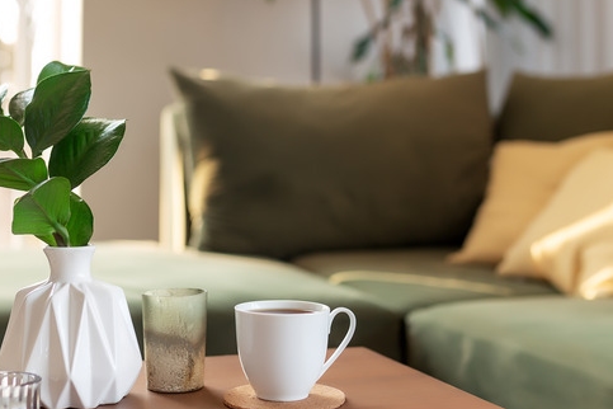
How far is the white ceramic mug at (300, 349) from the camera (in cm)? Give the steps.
Edge pixels: (235, 329), (355, 329)
Actual span ≈ 10.8 cm
Apparent span = 355 − 235 = 120 px
Focal length ≈ 820 px
Distance = focal length × actual span / apparent span = 820 × 10.8 / 120 = 73.8 cm
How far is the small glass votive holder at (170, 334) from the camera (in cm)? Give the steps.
Edge pixels: (174, 288), (174, 393)
Actual span ≈ 10.2 cm
Apparent span = 393 − 288 = 105 px
Distance = focal length × actual span / apparent span = 820 × 10.2 / 105 = 79.7 cm
